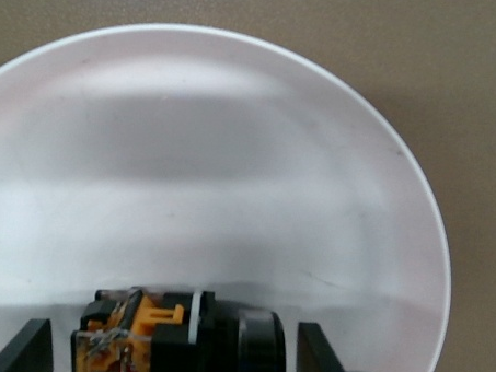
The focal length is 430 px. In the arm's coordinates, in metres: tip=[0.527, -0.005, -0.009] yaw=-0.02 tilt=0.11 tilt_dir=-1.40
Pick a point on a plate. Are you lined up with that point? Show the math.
Plate: at (149, 154)
Spot straight below the gripper: (178, 333)
Error right in the picture ≈ -0.007 m
Error up in the picture ≈ 0.071 m
Picture right, in the arm's axes = (cos(yaw), sin(yaw)) = (cos(-0.02), sin(-0.02)) = (1.000, -0.020)
Picture up, in the arm's axes = (-sin(yaw), cos(yaw)) = (0.020, 1.000)
Move = error right * picture right + error up * picture up = -0.007 * (1.000, -0.020) + 0.071 * (0.020, 1.000) = (-0.006, 0.071) m
Target = tip + move = (0.527, -0.005) + (-0.006, 0.071) = (0.521, 0.066) m
Length of the move = sqrt((-0.006)^2 + 0.071^2) = 0.071 m
Lined up (within 0.02 m)? 0.071 >= 0.02, so no
